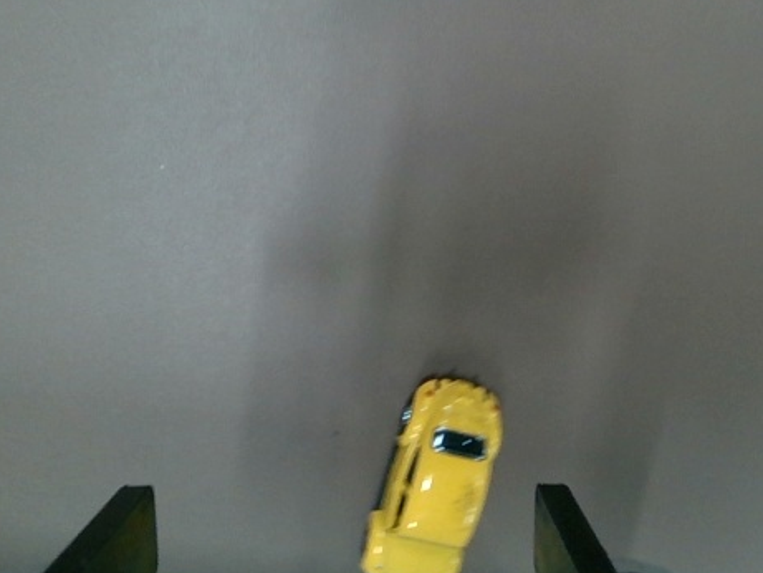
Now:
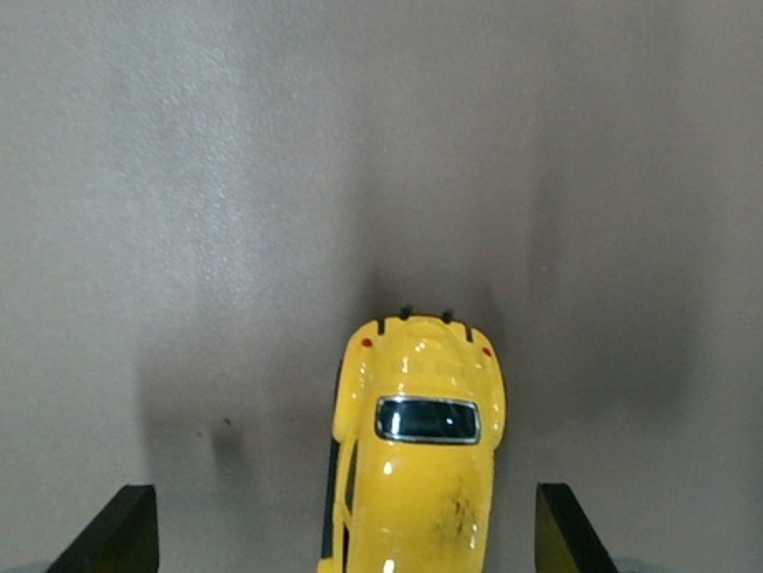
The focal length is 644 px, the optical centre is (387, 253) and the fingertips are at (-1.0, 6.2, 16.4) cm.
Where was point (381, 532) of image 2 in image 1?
[425, 501]
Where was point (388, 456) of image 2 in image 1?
[436, 461]
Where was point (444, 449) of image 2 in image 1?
[466, 460]
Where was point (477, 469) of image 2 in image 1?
[482, 473]
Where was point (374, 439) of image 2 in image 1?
[430, 450]
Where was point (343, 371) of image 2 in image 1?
[412, 407]
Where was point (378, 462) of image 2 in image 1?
[430, 463]
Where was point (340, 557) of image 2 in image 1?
[394, 511]
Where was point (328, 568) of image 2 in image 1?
[380, 516]
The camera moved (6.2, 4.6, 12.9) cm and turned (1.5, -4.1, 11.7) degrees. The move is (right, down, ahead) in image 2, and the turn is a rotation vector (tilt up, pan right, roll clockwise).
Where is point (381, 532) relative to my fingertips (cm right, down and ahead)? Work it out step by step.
In image 1: (425, 501)
Lens distortion: small
Corrected for the turn = (425, 501) rotated by (-1.5, 4.1, -11.7) degrees = (524, 505)
Parallax in x = 524 − 381 = 143 px
Pixels from centre = 524 − 387 = 137 px
Depth = (focal length × move right − pixels from centre × move ahead) / parallax = (644 × 6.2 − 137 × 12.9) / 143 = (3992.8 − 1767.3) / 143 = 2225.5 / 143 = 15.6 cm
Right of the camera = (x − centre x) × depth / focal length = (381 − 387) × 15.6 / 644 = -0.1 cm
Down from the camera = (y − centre y) × depth / focal length = (532 − 253) × 15.6 / 644 = 6.8 cm
From the fingertips = (right, down, depth) − fingertips = (-0.1, 6.8, 15.6) − (-1.0, 6.2, 16.4) = (0.9, 0.6, -0.8) cm
Between the fingers? yes
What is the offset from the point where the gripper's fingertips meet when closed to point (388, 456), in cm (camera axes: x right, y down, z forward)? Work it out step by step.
In image 1: (436, 461)
Lens distortion: small
Corrected for the turn = (436, 461) rotated by (-1.5, 4.1, -11.7) degrees = (527, 463)
Parallax in x = 527 − 388 = 139 px
Pixels from centre = 527 − 387 = 140 px
Depth = (focal length × move right − pixels from centre × move ahead) / parallax = (644 × 6.2 − 140 × 12.9) / 139 = (3992.8 − 1806) / 139 = 2186.8 / 139 = 15.7 cm
Right of the camera = (x − centre x) × depth / focal length = (388 − 387) × 15.7 / 644 = 0.0 cm
Down from the camera = (y − centre y) × depth / focal length = (456 − 253) × 15.7 / 644 = 4.9 cm
From the fingertips = (right, down, depth) − fingertips = (0.0, 4.9, 15.7) − (-1.0, 6.2, 16.4) = (1.0, -1.3, -0.7) cm
Between the fingers? maybe
